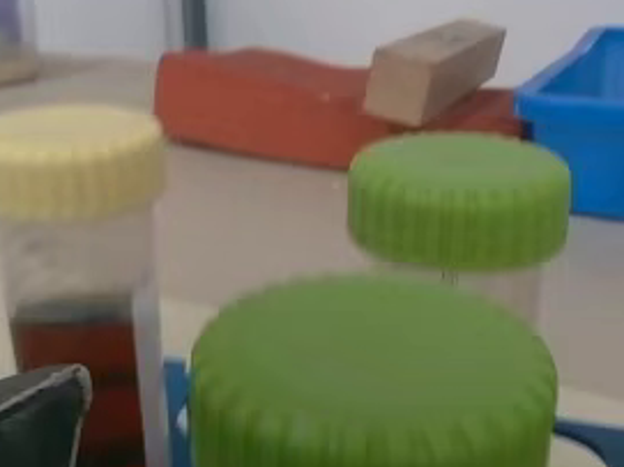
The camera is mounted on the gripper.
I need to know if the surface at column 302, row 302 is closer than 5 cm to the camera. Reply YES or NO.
NO
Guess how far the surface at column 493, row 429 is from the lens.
7.5 cm
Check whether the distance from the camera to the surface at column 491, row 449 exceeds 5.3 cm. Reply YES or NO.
YES
